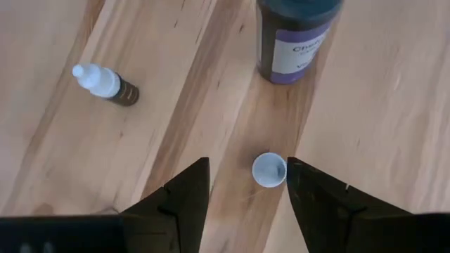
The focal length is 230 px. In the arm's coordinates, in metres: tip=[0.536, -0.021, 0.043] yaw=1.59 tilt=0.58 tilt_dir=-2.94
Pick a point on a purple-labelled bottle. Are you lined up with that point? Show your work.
Purple-labelled bottle: pixel (299, 35)
Where the gripper would land: (251, 167)
Offset right in the picture ≈ 0.022 m
Offset up in the picture ≈ 0.052 m
Picture right, in the arm's axes = (cos(yaw), sin(yaw)) = (cos(1.59), sin(1.59)) = (-0.019, 1.000)
Picture up, in the arm's axes = (-sin(yaw), cos(yaw)) = (-1.000, -0.019)
Move = offset right * picture right + offset up * picture up = 0.022 * (-0.019, 1.000) + 0.052 * (-1.000, -0.019) = (-0.052, 0.021) m
Target = tip + move = (0.536, -0.021) + (-0.052, 0.021) = (0.484, 0.000) m
Length of the move = sqrt((-0.052)^2 + 0.021^2) = 0.056 m
Lined up (within 0.02 m)? 0.056 >= 0.02, so no
